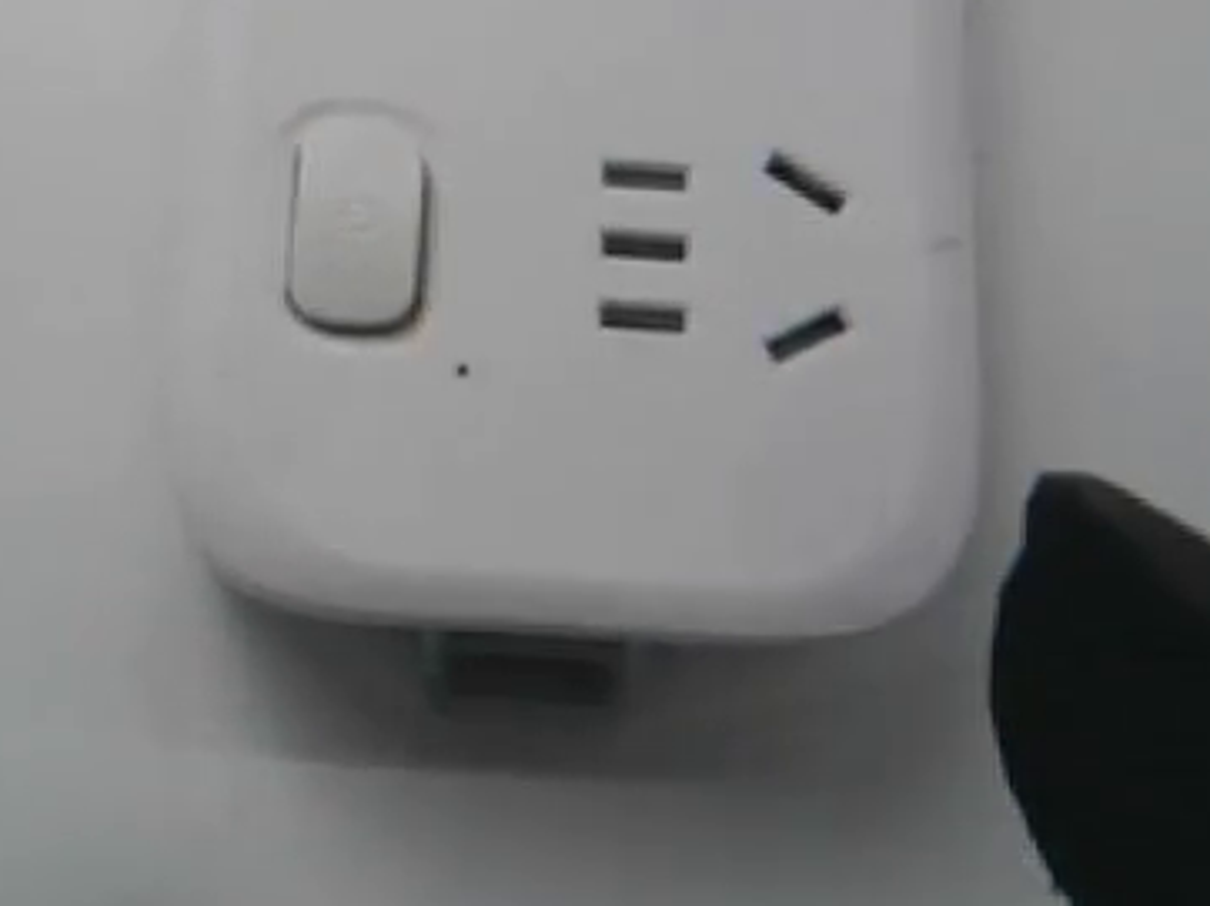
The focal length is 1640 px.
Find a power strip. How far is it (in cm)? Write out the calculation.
Location: (579, 319)
Edge pixels: (202, 70), (957, 70)
Apparent size = 957 − 202 = 755 px
Physical size ≈ 6.8 cm
Distance from the camera = focal length × physical size ÷ apparent size = 1640 × 6.8 ÷ 755 = 14.8 cm
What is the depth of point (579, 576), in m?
0.134
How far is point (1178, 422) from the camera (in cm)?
17.4
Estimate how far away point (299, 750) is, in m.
0.157
